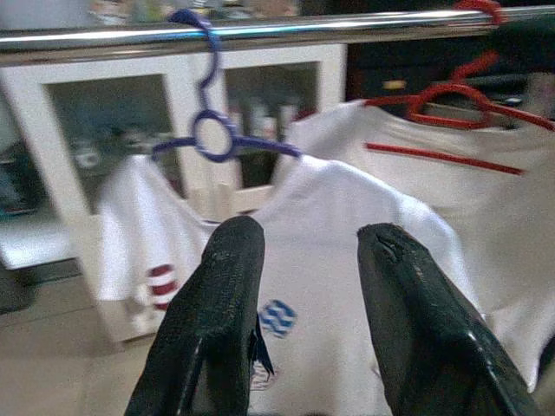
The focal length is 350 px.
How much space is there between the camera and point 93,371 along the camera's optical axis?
0.933 metres

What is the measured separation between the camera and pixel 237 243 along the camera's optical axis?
0.081 m

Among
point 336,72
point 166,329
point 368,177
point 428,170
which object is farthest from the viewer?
point 336,72

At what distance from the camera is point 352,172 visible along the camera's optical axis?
0.244m

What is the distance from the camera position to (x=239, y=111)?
2.775 feet

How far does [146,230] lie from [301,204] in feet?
0.611

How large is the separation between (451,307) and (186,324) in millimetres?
48

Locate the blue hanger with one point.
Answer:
(212,130)

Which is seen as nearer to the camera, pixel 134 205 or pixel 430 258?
pixel 430 258

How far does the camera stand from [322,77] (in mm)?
832

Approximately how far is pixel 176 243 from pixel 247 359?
12.26 inches

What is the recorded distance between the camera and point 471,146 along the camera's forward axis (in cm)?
33.9

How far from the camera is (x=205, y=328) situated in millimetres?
60

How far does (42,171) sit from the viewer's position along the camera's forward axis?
0.742 meters

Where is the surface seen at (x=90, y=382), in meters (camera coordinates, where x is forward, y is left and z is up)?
(0.907, 0.490, -0.445)

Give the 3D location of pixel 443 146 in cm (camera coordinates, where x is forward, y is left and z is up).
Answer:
(35.0, -16.2, 6.4)

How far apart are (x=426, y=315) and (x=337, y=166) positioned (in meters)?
0.189

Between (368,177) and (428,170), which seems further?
(428,170)
